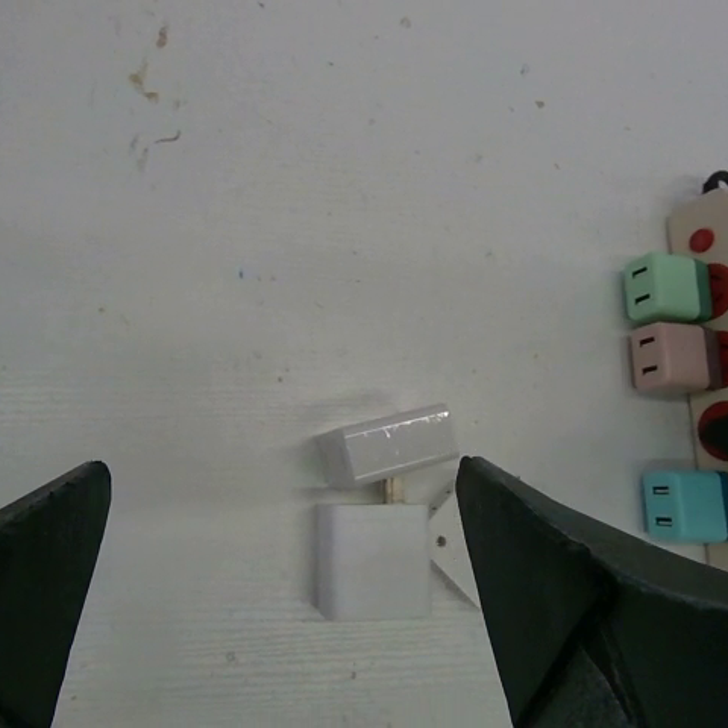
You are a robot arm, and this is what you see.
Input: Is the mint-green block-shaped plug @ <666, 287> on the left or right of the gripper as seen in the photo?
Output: Right
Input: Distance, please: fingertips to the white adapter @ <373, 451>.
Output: 13 cm
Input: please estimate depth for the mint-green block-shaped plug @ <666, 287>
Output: 37 cm
